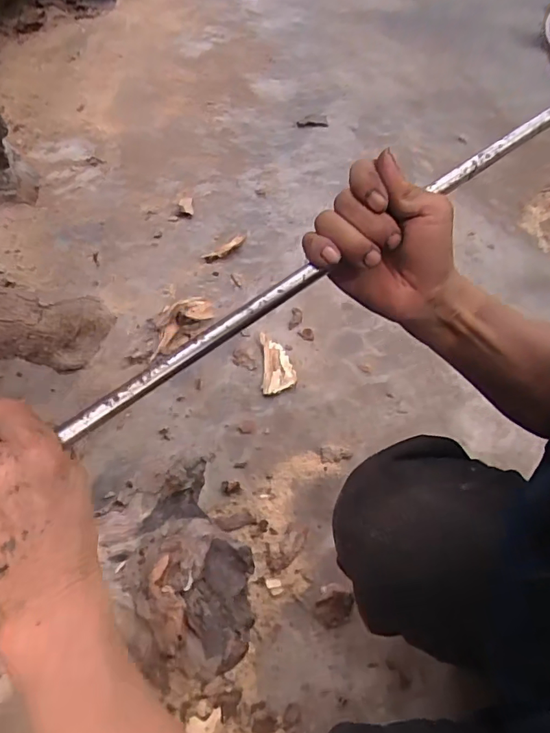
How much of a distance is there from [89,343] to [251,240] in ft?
2.376

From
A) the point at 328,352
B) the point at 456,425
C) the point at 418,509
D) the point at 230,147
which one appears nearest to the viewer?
the point at 418,509

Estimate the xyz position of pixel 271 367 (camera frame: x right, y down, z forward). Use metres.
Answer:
(-0.007, 0.002, 0.958)

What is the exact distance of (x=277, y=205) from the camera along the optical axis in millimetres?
1341

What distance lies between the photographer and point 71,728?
24.8 centimetres

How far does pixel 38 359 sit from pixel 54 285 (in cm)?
68.1

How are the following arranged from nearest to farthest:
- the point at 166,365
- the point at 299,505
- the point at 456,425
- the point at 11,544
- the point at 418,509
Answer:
the point at 11,544, the point at 166,365, the point at 418,509, the point at 299,505, the point at 456,425

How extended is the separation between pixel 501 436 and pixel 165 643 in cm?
66.7

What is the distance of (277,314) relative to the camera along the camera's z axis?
107.9 cm

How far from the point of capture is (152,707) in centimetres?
26.8

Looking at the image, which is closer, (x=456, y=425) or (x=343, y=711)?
(x=343, y=711)

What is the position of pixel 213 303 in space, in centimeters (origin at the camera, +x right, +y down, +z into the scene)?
(-13.4, -13.7, 107.7)

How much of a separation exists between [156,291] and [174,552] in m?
0.772

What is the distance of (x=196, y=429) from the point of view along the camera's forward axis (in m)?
0.912

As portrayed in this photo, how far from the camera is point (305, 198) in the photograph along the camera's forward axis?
4.526ft

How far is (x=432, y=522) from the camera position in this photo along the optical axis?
0.371 m

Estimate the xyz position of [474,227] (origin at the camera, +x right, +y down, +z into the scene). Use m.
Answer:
(0.477, -0.333, 1.190)

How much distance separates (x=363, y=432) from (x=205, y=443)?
11.09 inches

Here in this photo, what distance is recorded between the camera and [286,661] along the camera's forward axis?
67.2 centimetres

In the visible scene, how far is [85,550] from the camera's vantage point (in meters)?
0.303

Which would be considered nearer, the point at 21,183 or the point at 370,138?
the point at 21,183

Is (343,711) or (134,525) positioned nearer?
(134,525)

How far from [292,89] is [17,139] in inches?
39.21
